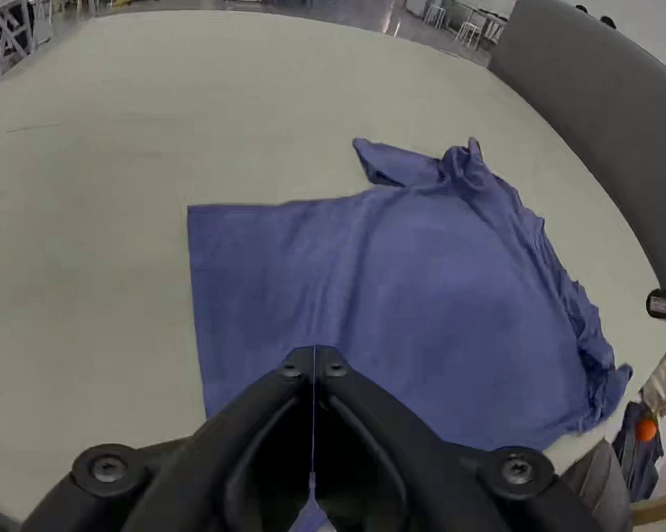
**Work out which of the surface at (251, 0) and the surface at (295, 69) is closer to the camera.**
The surface at (295, 69)

**Camera distance of the surface at (260, 25)?**
Approximately 76.4 centimetres

**How distant is the surface at (295, 69) from the surface at (260, 25)?**
Approximately 43.2 centimetres

**Quick one: depth of the surface at (110, 37)?**
Approximately 54.9 centimetres

**Estimate how far from the lens the surface at (146, 109) is.**
Approximately 39.4 centimetres

**What's the distance from my viewpoint to the surface at (134, 208)?**
Approximately 29.6 centimetres

**Find the distance between the surface at (301, 111) and the camera.**
Approximately 48.3 centimetres

